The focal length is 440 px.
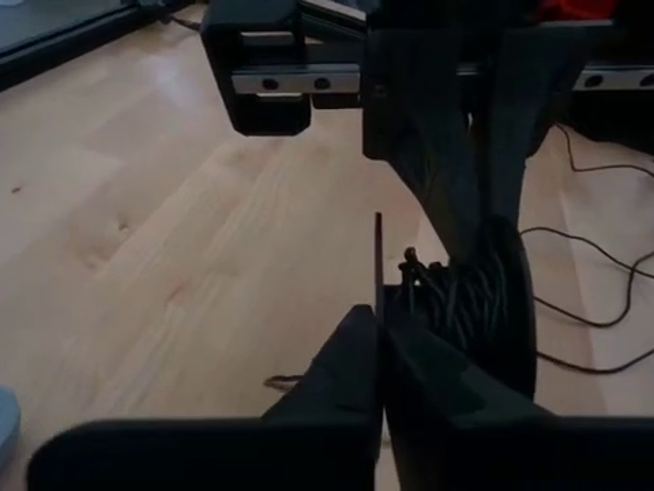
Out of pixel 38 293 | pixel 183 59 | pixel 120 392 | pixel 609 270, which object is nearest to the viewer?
pixel 120 392

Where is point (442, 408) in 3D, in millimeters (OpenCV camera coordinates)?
(16, 23, 61)

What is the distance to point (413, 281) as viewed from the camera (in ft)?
0.439

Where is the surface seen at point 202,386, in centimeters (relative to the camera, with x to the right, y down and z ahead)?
(-6.0, 6.9, 21.5)

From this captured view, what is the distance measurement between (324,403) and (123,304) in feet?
0.683

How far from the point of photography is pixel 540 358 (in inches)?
10.69

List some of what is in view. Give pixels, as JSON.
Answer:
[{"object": "free wire", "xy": [632, 273]}]

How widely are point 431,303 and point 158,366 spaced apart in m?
0.151

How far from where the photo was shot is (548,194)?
422mm

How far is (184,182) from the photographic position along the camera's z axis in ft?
1.052

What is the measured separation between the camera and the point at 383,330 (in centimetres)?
8.9

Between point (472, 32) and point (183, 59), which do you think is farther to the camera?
point (183, 59)

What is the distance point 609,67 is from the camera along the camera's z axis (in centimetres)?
15.7

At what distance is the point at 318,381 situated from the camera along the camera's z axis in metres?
0.068

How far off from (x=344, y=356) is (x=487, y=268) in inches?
2.65

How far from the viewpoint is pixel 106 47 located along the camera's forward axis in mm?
441

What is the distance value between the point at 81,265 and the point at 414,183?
19.5 cm

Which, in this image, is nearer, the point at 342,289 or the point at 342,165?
the point at 342,289
